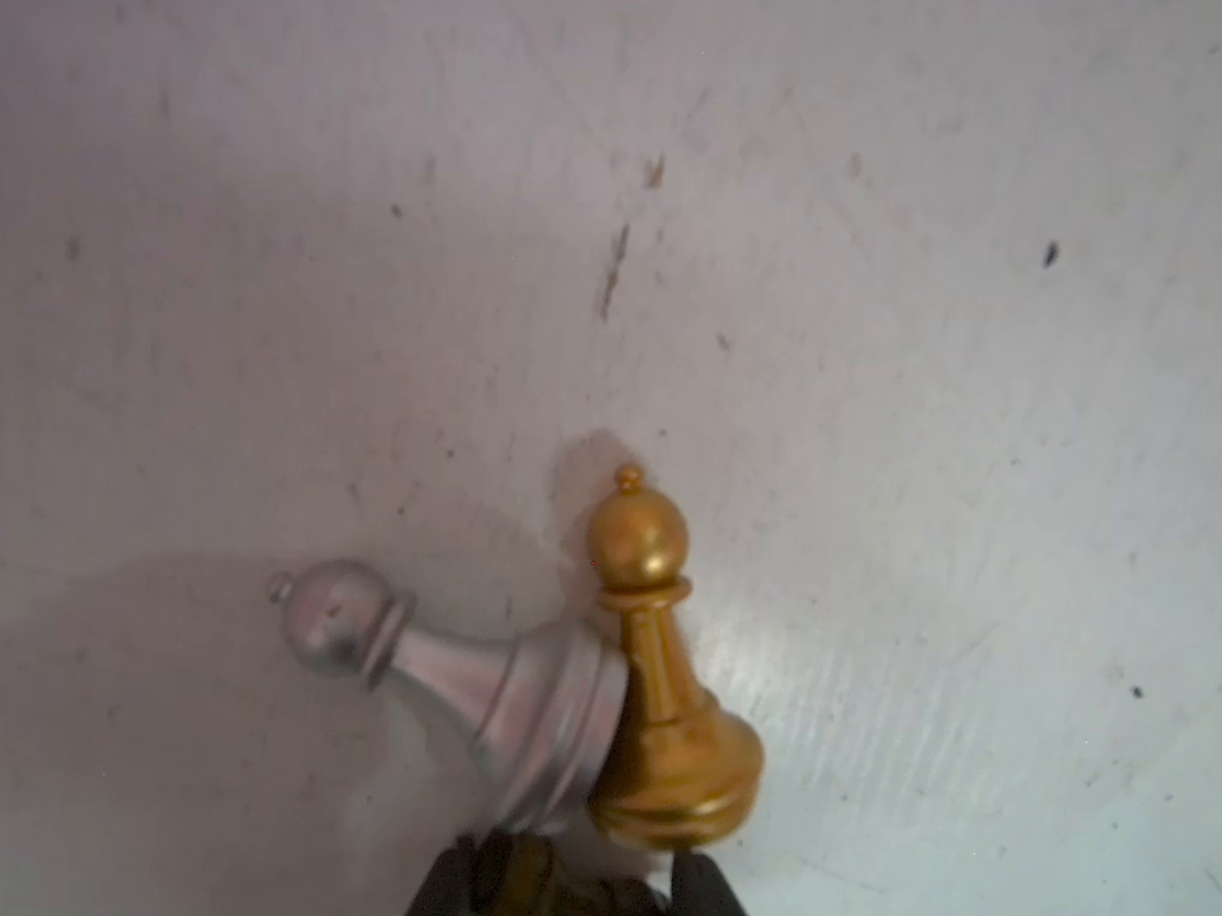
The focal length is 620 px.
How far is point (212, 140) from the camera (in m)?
0.063
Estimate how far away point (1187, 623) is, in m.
0.108
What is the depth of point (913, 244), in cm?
7.9
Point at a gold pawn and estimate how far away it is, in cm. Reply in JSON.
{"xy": [672, 794], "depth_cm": 8.0}
